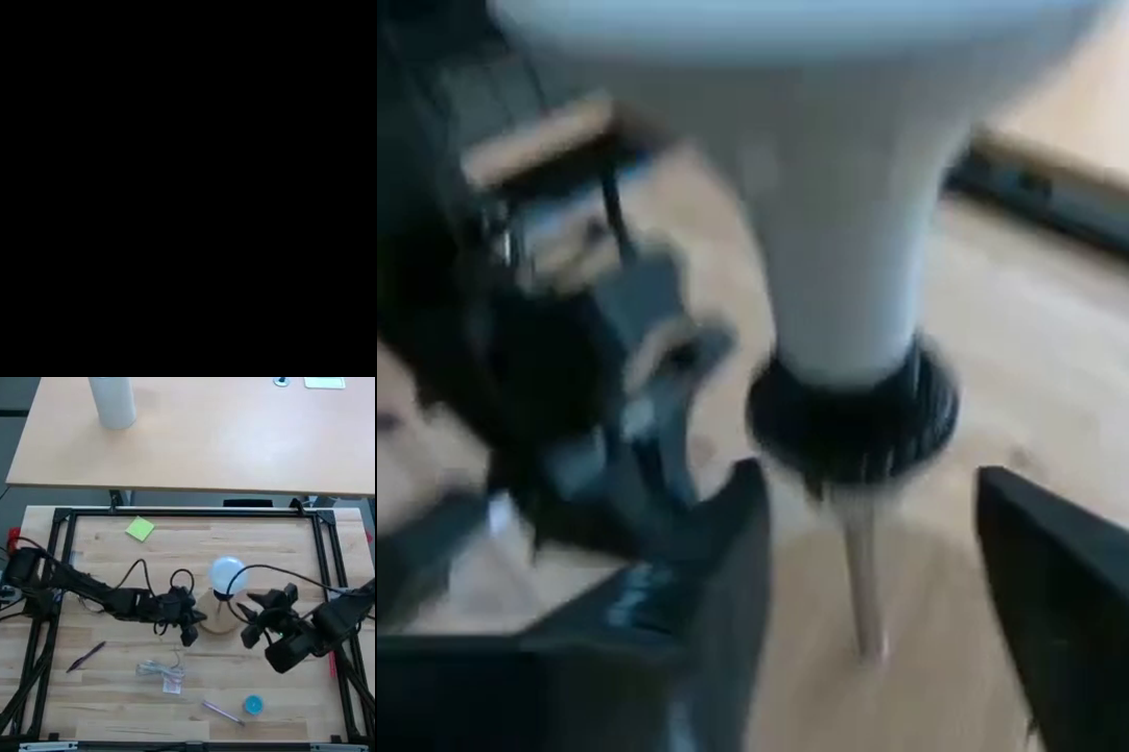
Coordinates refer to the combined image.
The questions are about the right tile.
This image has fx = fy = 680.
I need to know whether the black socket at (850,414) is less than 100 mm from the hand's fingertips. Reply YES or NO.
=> YES
